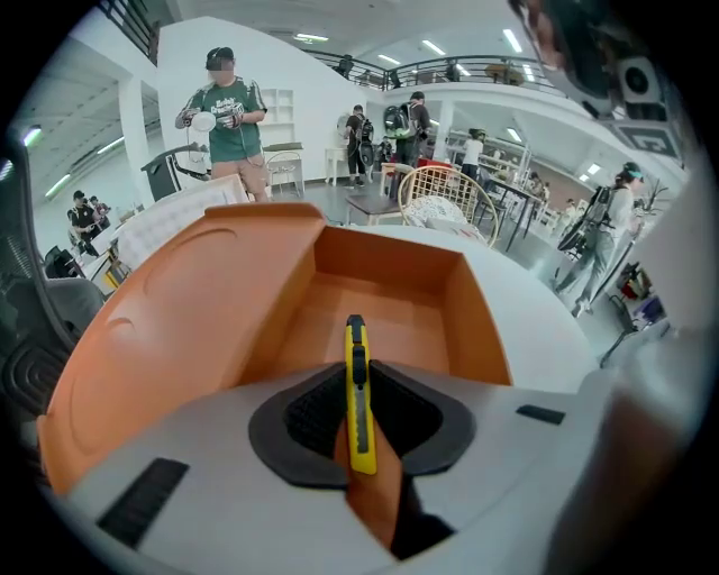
Input: depth check: the open orange box at (x=482, y=327) vs the point at (x=388, y=171), which is farther
Output: The point at (x=388, y=171).
Input: Tell me the distance from the viewpoint to the point at (x=446, y=200). I need it in inches. Roughly is fine. Don't use digits.
Output: Thirty-three inches.
Input: Who is nearer to the camera, the point at (x=309, y=143) or the point at (x=458, y=218)?
Output: The point at (x=458, y=218).
Input: How far back from the lens is the point at (x=372, y=198), in inches? Roughly is fine. Don't use digits.
Output: Forty-nine inches.
Input: Quick one: the point at (x=316, y=329) nearer the lens than the point at (x=315, y=178)?
Output: Yes.
